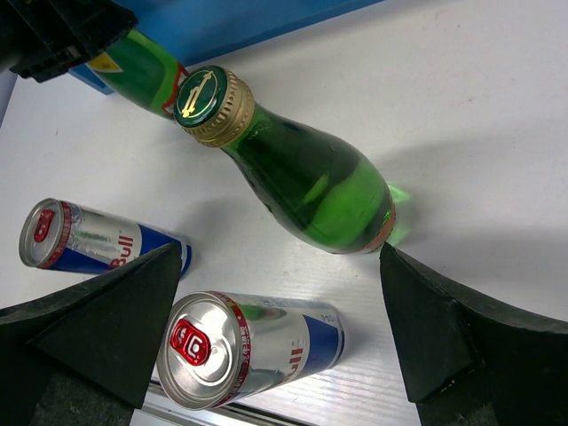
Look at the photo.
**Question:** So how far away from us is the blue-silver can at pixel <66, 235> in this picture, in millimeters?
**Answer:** It's 247 millimeters away.

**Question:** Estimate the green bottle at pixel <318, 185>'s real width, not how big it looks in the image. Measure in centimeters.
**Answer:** I'd estimate 4.2 centimeters.

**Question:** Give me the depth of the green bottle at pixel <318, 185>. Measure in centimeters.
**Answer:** Maybe 16.8 centimeters.

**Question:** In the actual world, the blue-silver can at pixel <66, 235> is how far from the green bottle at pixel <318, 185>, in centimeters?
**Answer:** It comes to 19.3 centimeters.

